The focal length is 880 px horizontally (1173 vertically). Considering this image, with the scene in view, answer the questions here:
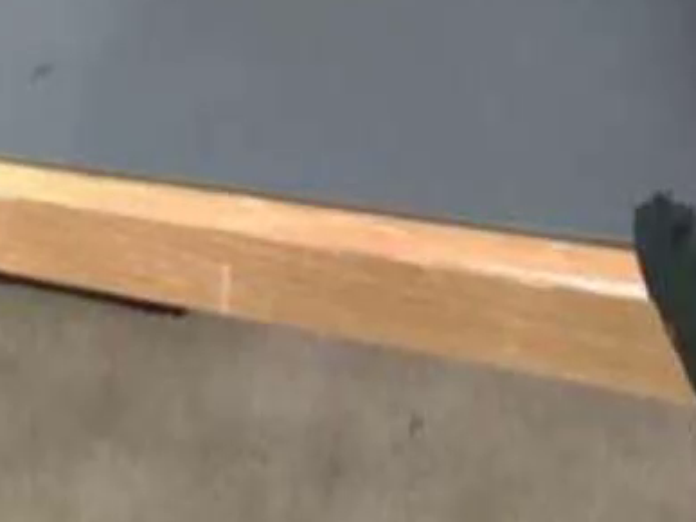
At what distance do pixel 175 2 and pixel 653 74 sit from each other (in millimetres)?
136

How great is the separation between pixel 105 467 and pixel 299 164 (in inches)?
37.32

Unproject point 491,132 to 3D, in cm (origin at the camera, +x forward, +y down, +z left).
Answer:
(22.6, -2.4, -3.5)

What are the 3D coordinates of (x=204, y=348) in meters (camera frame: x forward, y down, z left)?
(1.210, 0.090, 0.203)

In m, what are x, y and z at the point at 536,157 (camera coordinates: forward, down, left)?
(0.221, -0.019, -0.045)

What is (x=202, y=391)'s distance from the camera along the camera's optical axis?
3.829 feet

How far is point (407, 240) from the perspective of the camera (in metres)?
0.21

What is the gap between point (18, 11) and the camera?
0.874ft

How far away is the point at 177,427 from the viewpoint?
3.709ft

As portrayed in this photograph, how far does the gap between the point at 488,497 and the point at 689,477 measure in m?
0.23

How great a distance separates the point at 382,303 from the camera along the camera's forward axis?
0.21 m

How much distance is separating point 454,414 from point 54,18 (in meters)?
0.94

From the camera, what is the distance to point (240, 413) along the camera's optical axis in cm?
114.8

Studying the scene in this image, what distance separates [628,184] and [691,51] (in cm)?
4.5

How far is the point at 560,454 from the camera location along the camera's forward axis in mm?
1115

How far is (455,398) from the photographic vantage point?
1163 millimetres

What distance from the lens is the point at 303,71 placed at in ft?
0.80

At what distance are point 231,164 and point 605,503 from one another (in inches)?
37.27
